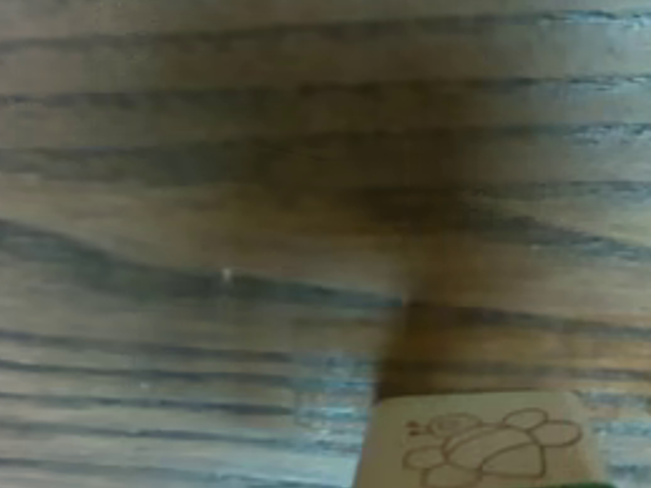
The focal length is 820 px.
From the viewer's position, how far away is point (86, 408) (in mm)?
122

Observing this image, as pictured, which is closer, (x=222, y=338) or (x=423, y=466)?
(x=423, y=466)

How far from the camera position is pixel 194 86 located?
0.110 meters

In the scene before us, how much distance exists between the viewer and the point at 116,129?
0.113m

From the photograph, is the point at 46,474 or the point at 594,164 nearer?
the point at 594,164

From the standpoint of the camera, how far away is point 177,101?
11.1 cm

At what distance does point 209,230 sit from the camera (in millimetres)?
114

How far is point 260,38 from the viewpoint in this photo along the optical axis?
107 millimetres

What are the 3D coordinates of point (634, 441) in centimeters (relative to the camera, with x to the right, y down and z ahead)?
(4.4, 2.8, 11.1)

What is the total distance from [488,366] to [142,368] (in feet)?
0.159

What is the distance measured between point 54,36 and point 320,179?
0.037 meters

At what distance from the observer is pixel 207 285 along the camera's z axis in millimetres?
116

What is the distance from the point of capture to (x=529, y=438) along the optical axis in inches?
3.83

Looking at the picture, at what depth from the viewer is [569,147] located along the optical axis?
0.104 metres

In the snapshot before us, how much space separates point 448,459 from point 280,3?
0.196 ft

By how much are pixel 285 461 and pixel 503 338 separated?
37mm

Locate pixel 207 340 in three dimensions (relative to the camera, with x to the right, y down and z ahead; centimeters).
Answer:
(-1.6, 1.3, 11.7)

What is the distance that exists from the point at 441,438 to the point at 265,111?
4.7 cm

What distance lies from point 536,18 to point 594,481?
0.187ft

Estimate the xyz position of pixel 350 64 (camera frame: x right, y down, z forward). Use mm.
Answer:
(4, -23, 106)

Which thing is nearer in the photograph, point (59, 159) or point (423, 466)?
point (423, 466)
